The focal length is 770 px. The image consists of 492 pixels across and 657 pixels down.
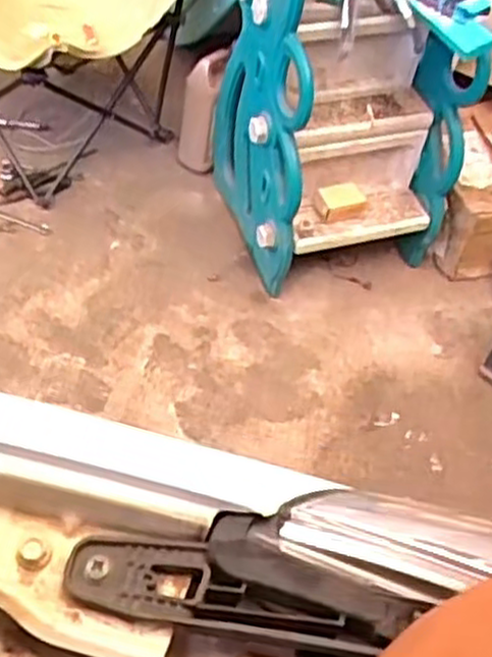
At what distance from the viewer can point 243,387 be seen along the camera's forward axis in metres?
1.64

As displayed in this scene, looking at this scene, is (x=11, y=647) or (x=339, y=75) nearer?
(x=11, y=647)

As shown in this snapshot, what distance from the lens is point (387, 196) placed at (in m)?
1.78

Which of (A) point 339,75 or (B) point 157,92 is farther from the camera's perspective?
(B) point 157,92

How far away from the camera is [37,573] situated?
0.32 metres

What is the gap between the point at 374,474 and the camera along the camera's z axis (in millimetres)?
1531

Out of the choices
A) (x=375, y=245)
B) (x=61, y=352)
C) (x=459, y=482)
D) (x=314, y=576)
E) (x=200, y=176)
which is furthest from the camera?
(x=200, y=176)

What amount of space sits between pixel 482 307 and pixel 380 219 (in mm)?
331

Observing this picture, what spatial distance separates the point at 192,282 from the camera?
6.120 ft

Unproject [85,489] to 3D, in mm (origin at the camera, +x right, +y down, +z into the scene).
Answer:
(-68, 68, 326)

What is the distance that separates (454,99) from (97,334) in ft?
2.95

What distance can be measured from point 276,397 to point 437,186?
611 mm

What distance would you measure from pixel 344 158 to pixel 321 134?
112 millimetres

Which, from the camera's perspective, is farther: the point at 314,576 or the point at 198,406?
the point at 198,406

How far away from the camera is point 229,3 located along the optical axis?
1754 mm

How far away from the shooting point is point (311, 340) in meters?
1.76

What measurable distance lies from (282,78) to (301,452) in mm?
729

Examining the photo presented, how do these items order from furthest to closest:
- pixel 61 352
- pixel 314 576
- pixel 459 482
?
pixel 61 352 → pixel 459 482 → pixel 314 576

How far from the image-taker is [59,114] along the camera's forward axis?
2.13 m

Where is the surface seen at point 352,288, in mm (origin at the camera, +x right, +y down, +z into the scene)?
(256, -95, 1855)

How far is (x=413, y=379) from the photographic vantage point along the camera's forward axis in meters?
1.72

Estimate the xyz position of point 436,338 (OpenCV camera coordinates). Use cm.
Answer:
(43.8, 2.4, 178.5)

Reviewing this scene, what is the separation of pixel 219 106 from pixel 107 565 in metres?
1.64
